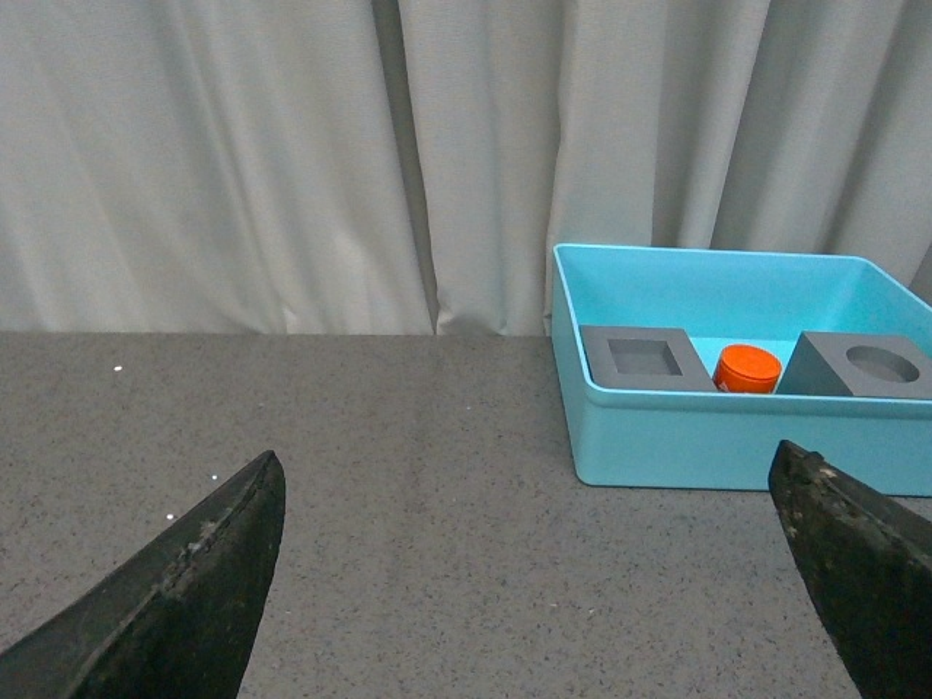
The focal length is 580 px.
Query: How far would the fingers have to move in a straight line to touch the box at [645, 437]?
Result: 336 mm
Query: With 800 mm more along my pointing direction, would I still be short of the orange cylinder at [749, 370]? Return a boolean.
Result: false
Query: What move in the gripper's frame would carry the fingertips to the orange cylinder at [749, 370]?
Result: right: 225 mm, down: 181 mm and forward: 330 mm
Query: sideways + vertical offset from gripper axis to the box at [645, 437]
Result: right: 119 mm and down: 189 mm
